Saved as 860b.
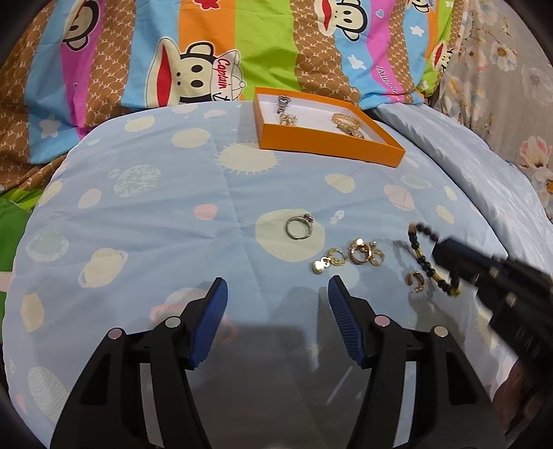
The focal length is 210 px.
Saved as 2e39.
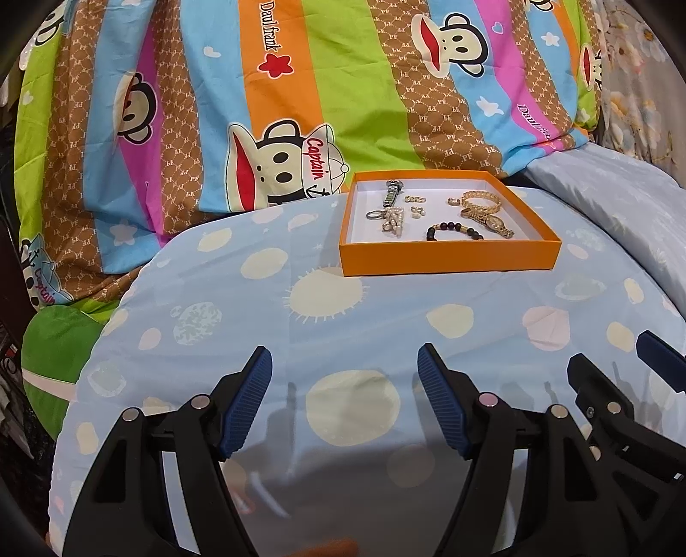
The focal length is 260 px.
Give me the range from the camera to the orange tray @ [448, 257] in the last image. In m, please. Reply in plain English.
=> Depth: 0.202 metres.
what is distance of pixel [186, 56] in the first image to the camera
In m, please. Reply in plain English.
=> It's 0.297 metres away.
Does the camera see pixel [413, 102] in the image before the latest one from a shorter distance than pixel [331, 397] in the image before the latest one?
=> no
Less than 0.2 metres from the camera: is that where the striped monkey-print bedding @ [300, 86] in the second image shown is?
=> no
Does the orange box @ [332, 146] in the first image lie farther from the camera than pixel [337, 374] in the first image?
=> yes
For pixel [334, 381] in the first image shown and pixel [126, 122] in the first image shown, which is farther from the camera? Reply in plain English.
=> Pixel [126, 122] in the first image shown is more distant.
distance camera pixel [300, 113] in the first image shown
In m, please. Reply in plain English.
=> Its depth is about 0.346 metres.
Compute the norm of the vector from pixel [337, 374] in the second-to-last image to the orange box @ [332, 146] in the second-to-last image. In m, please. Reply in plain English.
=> Estimated: 0.232 metres.
